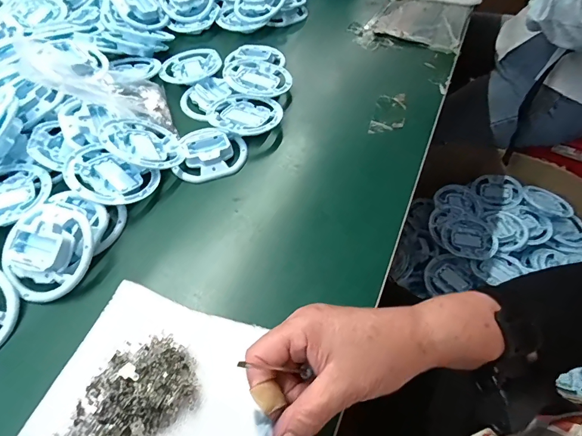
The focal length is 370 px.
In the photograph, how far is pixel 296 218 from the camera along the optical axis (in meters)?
0.444

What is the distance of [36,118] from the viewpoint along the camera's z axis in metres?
0.507

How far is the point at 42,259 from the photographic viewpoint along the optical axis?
371mm

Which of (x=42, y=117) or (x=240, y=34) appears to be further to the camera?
(x=240, y=34)

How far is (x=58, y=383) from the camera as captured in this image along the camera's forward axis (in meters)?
0.323

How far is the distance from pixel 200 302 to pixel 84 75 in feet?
1.269

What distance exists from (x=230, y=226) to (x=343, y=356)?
0.238 m

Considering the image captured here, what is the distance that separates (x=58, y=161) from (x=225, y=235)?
23.8 centimetres

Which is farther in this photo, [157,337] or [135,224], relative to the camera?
[135,224]

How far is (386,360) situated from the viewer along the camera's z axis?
0.245m

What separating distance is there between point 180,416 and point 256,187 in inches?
10.41

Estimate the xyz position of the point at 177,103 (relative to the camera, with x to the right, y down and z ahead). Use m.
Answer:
(-0.184, -0.186, 0.594)

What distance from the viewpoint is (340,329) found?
0.819ft

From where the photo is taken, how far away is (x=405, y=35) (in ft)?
2.265

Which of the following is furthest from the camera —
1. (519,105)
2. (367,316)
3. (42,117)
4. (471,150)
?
(471,150)

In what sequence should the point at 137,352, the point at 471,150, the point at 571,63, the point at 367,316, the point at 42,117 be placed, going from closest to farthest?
the point at 367,316
the point at 137,352
the point at 42,117
the point at 571,63
the point at 471,150

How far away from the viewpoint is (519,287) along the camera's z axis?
14.73 inches

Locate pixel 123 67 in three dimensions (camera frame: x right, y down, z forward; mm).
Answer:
(-295, -264, 642)

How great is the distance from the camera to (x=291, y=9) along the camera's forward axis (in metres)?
0.741

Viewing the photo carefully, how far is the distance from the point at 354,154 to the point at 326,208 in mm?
102

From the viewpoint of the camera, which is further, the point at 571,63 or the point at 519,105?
the point at 519,105

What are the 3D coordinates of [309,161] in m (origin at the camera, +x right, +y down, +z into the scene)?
(0.025, -0.078, 0.509)

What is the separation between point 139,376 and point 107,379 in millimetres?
30
